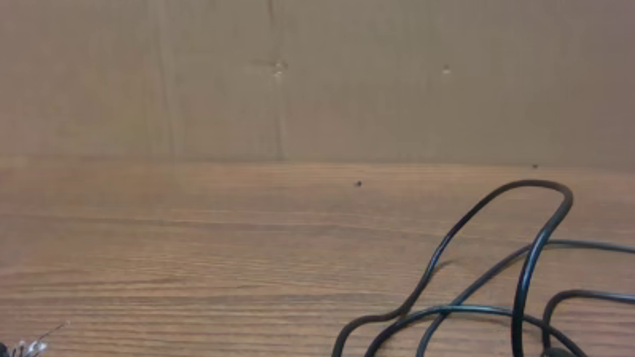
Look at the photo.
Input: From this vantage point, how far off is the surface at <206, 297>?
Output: approx. 41.3 centimetres
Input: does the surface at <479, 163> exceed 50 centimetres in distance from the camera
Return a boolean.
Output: true
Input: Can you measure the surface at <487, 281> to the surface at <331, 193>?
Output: approx. 20.3 centimetres
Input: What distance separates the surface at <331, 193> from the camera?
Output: approx. 56.7 centimetres
